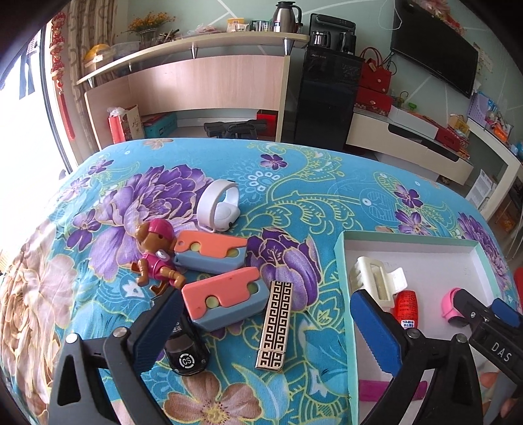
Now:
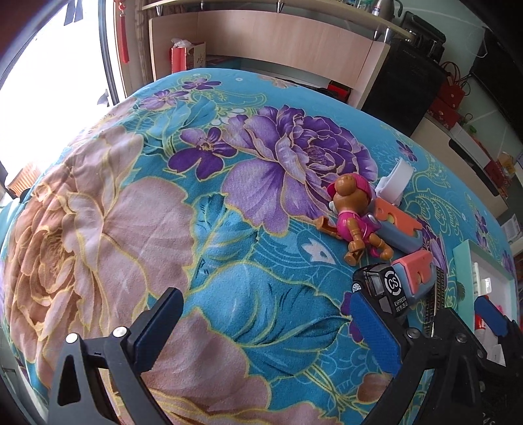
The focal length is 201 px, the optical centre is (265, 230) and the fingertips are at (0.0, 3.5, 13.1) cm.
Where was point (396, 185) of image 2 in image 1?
[203, 213]
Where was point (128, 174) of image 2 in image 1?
[49, 254]
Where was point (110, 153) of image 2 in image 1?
[41, 241]
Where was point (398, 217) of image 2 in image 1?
[204, 244]
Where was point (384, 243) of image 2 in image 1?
[177, 273]
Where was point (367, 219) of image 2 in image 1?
[157, 256]
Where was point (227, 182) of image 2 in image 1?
[92, 249]
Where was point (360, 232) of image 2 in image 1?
[147, 269]
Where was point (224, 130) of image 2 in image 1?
[97, 210]
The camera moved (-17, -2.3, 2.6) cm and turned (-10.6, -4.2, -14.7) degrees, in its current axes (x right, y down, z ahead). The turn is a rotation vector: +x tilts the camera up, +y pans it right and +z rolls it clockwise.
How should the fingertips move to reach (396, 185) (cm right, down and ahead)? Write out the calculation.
Match in image 1: (203, 213)
Lens distortion: too large to triangulate
Estimated depth ≈ 16.8 cm
Right of the camera ≈ 13.2 cm
Down from the camera ≈ -4.5 cm
From the fingertips = (right, down, depth) - fingertips = (13.2, -4.5, 16.8) - (0.0, 3.5, 13.1) = (13.2, -8.0, 3.7) cm
Would closing now pinch that exact spot? no
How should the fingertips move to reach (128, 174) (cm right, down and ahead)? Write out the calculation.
Match in image 1: (49, 254)
Lens distortion: too large to triangulate
Estimated depth ≈ 15.3 cm
Right of the camera ≈ -13.0 cm
Down from the camera ≈ -5.3 cm
From the fingertips = (right, down, depth) - fingertips = (-13.0, -5.3, 15.3) - (0.0, 3.5, 13.1) = (-13.0, -8.8, 2.2) cm
Would closing now pinch that exact spot? no
